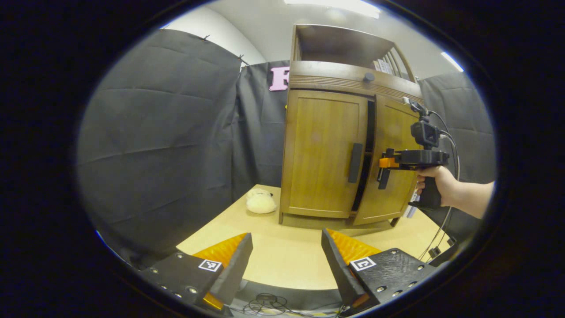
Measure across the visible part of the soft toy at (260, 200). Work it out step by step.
Actual size ≈ 14.4 cm
Edge pixels: (246, 200), (274, 200)
Apparent size = 274 - 246 = 28 px
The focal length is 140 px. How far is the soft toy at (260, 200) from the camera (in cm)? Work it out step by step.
Distance = focal length · actual size / apparent size = 140 · 14.4 / 28 = 72.0 cm
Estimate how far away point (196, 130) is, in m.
0.94
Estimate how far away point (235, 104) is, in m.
1.26
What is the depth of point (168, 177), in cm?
73.0
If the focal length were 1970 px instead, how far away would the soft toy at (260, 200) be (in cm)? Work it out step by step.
Distance = focal length · actual size / apparent size = 1970 · 14.4 / 28 = 1013.1 cm
